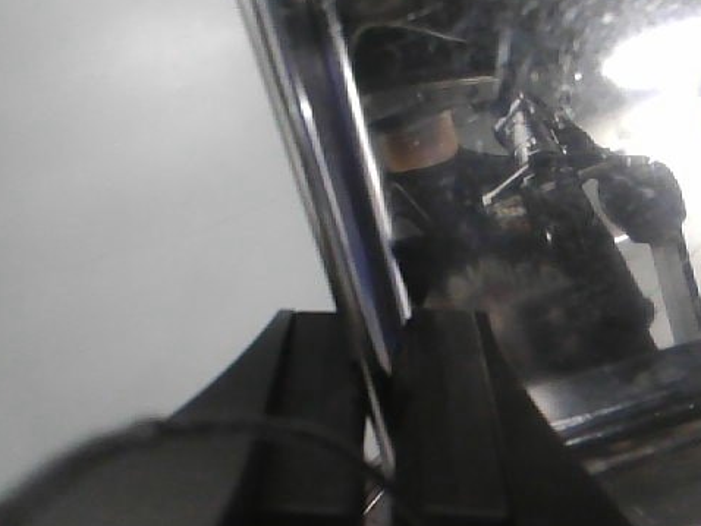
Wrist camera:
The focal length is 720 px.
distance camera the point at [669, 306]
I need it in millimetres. about 172 mm
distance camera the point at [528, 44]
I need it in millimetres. about 147 mm
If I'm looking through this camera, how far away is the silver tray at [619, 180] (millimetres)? about 161 mm
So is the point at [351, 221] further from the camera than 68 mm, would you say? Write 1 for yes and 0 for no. 1
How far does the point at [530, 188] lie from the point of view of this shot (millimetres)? about 158 mm
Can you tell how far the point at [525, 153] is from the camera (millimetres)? about 155 mm
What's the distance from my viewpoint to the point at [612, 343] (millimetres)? about 172 mm
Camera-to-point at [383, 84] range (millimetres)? about 146 mm
